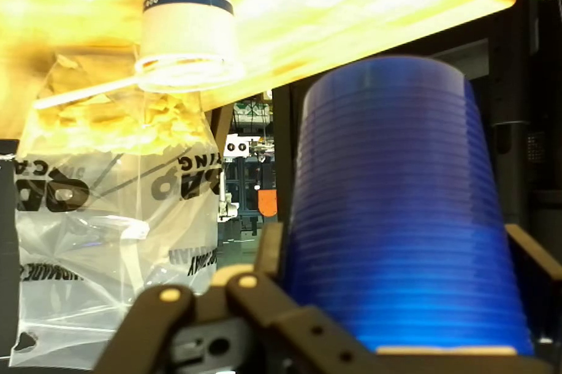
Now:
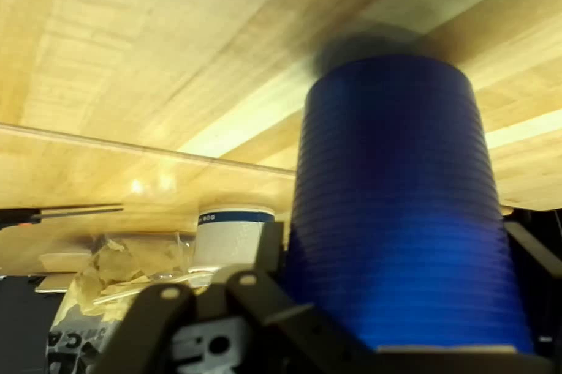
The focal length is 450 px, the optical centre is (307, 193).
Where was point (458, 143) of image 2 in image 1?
moved
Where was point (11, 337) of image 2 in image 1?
hidden
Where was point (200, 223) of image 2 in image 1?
[144, 10]
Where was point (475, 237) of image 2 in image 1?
moved
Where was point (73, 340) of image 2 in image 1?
[39, 167]
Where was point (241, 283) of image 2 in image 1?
on the gripper
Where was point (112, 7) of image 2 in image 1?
out of view
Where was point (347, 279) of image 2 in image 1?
moved
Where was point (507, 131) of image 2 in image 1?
out of view
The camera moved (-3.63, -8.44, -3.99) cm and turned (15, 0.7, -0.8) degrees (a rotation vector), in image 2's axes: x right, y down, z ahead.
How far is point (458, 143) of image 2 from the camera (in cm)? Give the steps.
In image 1: it moved, so can't triangulate
Depth by eye ~ 14.5 cm
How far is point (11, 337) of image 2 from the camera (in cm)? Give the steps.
In image 1: hidden, so can't triangulate
Depth by eye ~ 523.1 cm
